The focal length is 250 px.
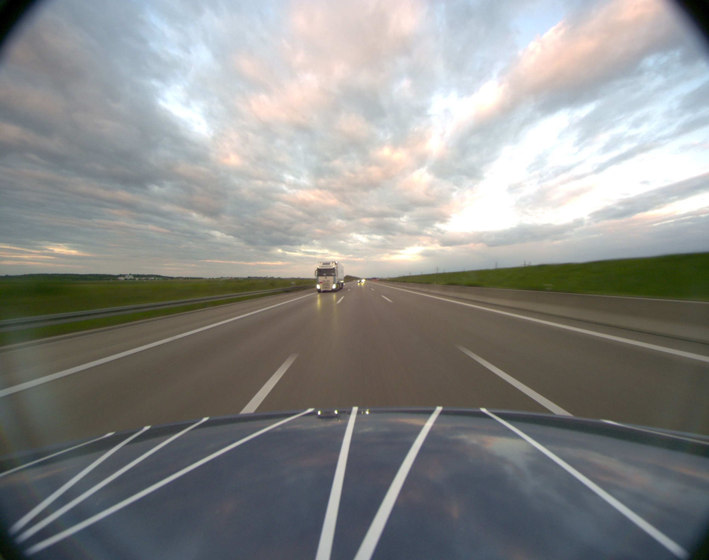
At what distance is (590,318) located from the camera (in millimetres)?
7549

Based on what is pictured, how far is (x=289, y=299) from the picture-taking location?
22.4 m

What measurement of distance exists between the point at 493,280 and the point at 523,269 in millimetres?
6539

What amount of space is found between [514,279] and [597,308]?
4610 cm

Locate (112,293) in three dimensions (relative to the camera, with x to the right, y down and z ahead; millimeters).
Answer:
(-11982, 534, 12279)

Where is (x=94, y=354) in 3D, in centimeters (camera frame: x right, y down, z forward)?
(-642, 177, 612)

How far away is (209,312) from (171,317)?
2.26 m

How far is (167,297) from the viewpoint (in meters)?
15.1

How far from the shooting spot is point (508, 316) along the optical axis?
999 centimetres

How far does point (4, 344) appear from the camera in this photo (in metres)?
6.50

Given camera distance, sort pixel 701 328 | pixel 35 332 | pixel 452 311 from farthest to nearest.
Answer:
pixel 452 311, pixel 35 332, pixel 701 328

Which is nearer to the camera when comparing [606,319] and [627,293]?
[606,319]

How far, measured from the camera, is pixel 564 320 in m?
8.30

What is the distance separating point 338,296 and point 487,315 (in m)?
15.2

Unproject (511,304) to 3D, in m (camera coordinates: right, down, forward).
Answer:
(7.15, 0.98, 11.41)

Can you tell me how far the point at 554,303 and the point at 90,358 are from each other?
1376 cm

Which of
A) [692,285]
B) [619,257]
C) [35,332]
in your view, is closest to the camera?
[35,332]

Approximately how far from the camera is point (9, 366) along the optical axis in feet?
17.5

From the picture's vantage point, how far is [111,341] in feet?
24.2

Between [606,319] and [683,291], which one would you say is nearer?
[606,319]

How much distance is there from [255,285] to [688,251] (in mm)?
46452

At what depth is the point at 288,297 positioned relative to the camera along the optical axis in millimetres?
24512

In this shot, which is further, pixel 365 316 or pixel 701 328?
pixel 365 316
